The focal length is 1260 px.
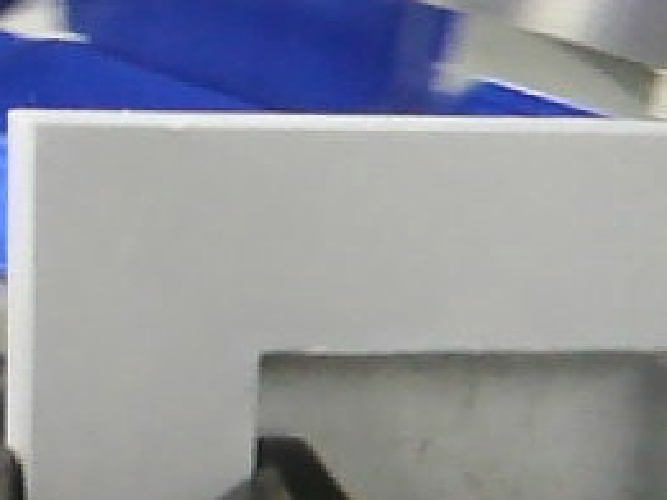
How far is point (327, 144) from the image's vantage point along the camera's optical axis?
115 mm

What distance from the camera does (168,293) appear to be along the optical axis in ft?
0.373

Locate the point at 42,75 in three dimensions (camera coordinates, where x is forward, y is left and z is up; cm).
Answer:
(161.1, 37.6, 22.8)

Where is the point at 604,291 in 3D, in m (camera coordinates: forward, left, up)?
(0.126, -0.025, -0.004)

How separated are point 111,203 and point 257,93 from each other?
148.1 cm

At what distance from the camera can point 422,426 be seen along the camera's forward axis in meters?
0.130

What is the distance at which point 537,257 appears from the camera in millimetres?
124

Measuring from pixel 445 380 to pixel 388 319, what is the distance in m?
0.014

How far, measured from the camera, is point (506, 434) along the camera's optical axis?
134 mm

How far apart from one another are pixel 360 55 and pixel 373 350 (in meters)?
1.406

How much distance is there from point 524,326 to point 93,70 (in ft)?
5.086

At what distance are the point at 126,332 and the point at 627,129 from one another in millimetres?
49

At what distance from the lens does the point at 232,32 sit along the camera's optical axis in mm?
1563

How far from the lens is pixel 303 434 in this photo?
0.453ft

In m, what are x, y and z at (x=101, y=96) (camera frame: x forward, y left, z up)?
(1.520, 0.281, 0.188)

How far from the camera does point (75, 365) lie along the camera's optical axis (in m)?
0.112

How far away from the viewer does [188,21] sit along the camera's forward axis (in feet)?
5.195

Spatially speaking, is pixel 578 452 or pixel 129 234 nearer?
pixel 129 234
